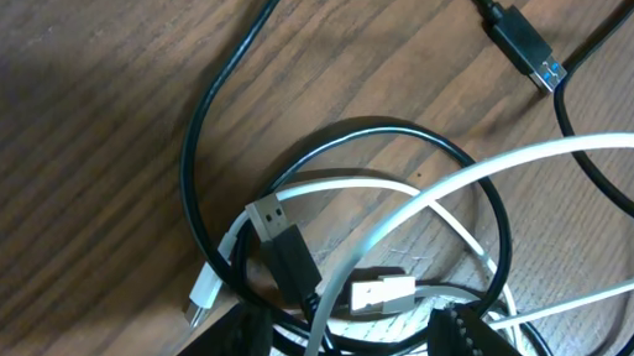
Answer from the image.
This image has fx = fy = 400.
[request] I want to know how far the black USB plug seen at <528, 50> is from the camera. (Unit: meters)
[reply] 0.165 m
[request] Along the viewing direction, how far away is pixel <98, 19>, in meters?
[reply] 0.139 m
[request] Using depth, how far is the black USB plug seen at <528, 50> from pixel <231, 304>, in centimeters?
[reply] 15.7 cm
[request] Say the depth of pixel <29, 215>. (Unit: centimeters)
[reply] 13.2 cm
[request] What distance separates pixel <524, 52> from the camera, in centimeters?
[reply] 16.4 cm
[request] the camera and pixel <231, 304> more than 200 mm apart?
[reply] no
